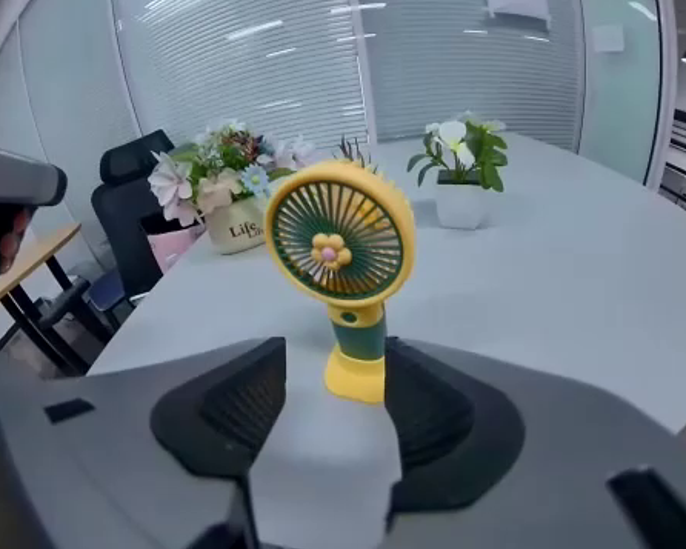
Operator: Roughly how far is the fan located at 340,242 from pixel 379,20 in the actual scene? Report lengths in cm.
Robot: 97 centimeters
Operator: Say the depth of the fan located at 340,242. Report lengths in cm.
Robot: 10 centimeters
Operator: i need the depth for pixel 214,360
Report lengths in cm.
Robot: 8 centimeters
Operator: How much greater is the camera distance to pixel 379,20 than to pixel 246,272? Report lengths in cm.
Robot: 22 centimeters
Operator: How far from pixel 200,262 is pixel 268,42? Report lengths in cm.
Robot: 86 centimeters
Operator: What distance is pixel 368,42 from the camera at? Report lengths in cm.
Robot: 57 centimeters
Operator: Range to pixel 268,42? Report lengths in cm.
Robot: 57 centimeters
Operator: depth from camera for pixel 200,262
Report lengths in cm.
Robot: 34 centimeters
